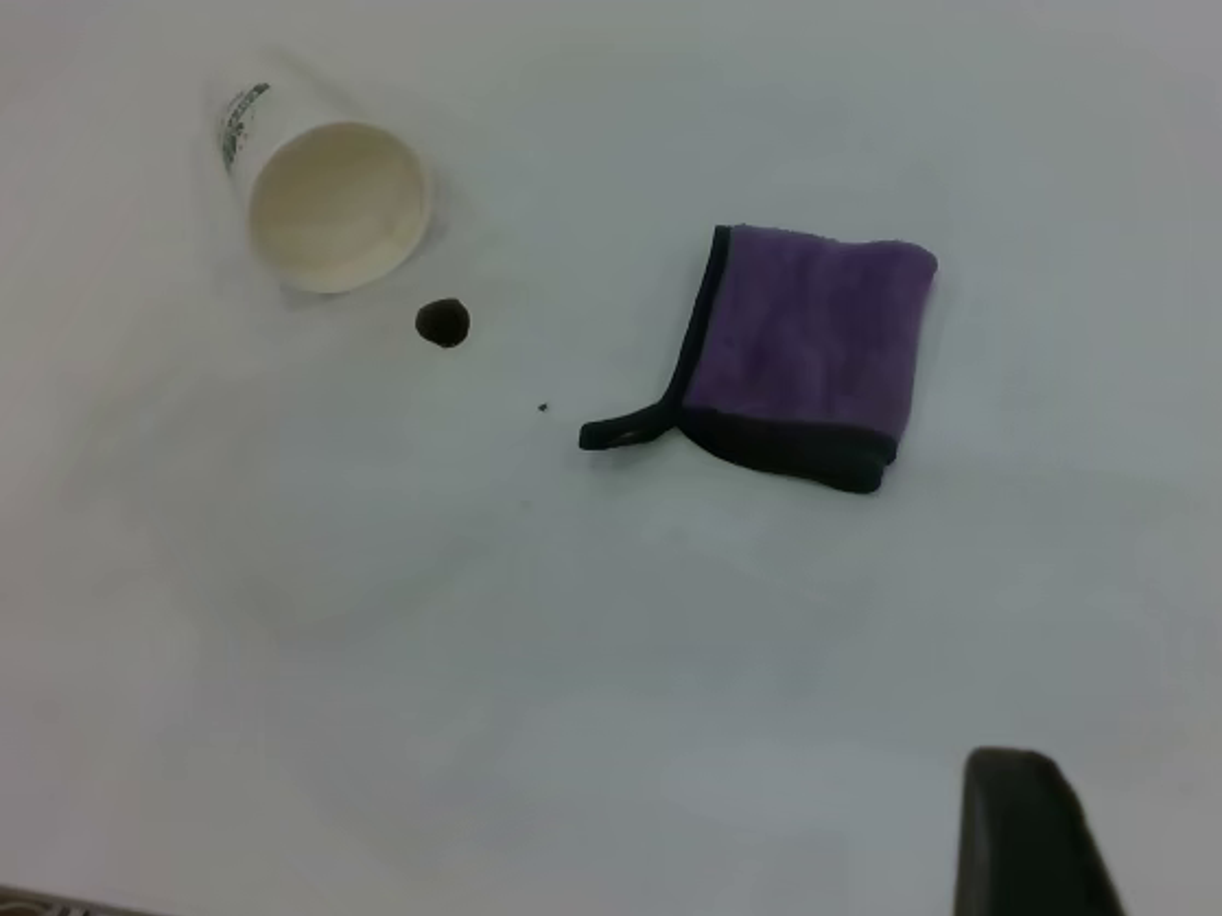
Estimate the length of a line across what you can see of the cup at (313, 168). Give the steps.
Physical span ≈ 7.9 cm
Edge pixels: (247, 235), (364, 118)
Span in pixels = √((364 − 247)² + (235 − 118)²) = 165 px
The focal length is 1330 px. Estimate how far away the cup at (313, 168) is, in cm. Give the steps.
Distance from the camera = focal length × physical span / span in pixels = 1330 × 7.9 / 165 = 63.7 cm
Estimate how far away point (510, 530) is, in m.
0.57
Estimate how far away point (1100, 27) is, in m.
0.70
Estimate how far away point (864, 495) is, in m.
0.56
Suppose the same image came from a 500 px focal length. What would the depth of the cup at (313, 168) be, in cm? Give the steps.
Distance from the camera = focal length × physical span / span in pixels = 500 × 7.9 / 165 = 23.9 cm
